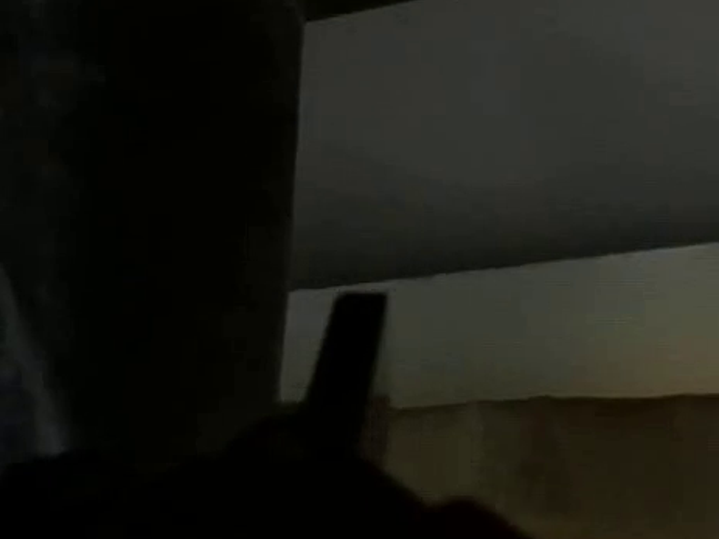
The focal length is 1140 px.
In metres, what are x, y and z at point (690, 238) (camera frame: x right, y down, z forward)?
(0.237, -0.022, 0.796)

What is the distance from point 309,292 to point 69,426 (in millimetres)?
496

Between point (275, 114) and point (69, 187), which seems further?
point (275, 114)

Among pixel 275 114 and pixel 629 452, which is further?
pixel 629 452

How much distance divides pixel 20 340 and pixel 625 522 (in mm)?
448

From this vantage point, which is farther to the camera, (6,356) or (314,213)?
(314,213)

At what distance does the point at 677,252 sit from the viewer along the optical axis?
0.768 m

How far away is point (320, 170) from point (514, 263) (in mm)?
174

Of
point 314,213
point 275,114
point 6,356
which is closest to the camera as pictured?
point 6,356

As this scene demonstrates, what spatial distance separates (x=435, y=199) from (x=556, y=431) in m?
0.216

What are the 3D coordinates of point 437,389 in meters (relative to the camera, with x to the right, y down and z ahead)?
(0.055, 0.083, 0.797)

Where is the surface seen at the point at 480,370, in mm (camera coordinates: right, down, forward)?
(85, 70, 792)

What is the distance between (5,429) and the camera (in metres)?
0.359

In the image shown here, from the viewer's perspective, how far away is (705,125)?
79.8 cm

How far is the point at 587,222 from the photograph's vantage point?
2.695 feet

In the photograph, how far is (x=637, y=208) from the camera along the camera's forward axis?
0.810 metres

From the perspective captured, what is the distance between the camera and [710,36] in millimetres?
798

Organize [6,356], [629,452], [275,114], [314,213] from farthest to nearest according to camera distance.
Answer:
1. [314,213]
2. [629,452]
3. [275,114]
4. [6,356]

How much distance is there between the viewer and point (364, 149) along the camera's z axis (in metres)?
0.886

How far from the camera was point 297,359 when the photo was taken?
843 mm

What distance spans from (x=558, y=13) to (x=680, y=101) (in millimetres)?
113

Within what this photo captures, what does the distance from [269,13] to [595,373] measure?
0.392 m

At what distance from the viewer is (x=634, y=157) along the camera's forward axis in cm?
81.3
